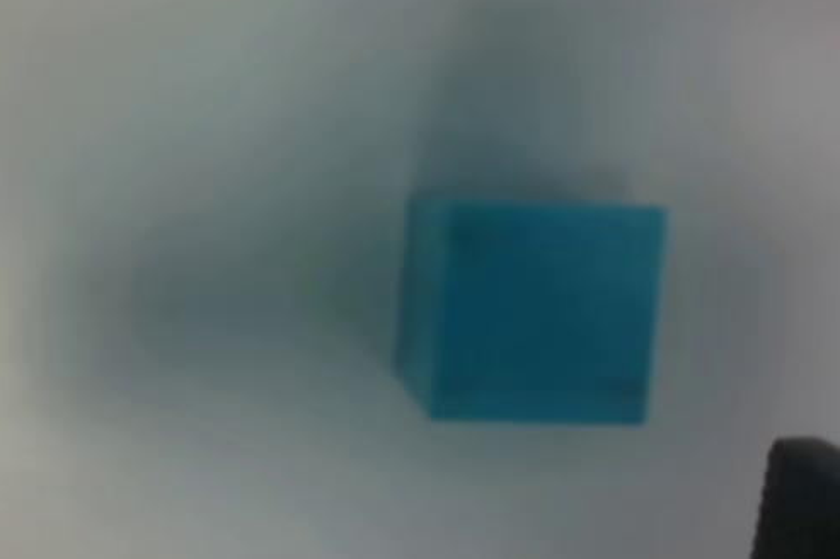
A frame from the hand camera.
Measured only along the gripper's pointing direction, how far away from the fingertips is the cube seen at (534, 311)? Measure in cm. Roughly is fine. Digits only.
6

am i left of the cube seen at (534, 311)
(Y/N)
Y

